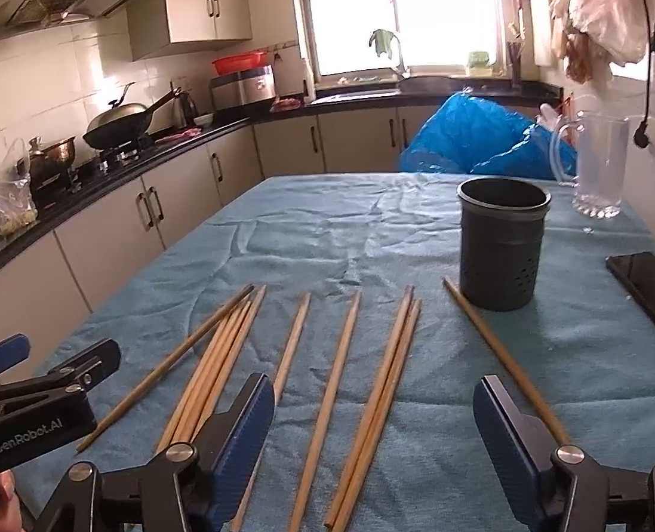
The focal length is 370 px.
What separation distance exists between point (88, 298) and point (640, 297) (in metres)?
1.25

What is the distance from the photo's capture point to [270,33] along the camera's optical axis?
1.93 m

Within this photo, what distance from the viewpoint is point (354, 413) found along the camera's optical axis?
0.23m

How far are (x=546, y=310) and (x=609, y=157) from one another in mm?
290

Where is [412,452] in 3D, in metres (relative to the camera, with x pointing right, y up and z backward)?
(0.049, -0.113, -0.197)

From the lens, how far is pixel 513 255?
267 mm

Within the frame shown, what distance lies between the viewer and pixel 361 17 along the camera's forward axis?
5.953ft

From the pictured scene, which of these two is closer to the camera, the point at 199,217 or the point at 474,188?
the point at 474,188

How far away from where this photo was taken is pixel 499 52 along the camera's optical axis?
1.60m

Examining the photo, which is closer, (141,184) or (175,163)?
(141,184)

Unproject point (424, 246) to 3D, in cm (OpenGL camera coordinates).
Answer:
(11.2, 2.3, -41.5)

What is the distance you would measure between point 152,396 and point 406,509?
0.22 metres

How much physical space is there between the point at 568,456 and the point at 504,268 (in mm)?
241

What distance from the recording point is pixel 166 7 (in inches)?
51.15

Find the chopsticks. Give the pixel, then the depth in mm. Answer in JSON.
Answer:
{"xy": [329, 406], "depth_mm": 240}

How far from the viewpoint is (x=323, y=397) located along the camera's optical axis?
0.25m

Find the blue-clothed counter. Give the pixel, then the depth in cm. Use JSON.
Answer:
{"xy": [618, 408], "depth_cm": 17.8}

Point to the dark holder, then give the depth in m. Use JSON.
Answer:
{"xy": [501, 243], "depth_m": 0.265}

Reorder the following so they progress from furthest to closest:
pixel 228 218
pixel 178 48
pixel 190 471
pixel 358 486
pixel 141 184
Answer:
pixel 178 48 → pixel 141 184 → pixel 228 218 → pixel 358 486 → pixel 190 471

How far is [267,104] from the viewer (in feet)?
5.69
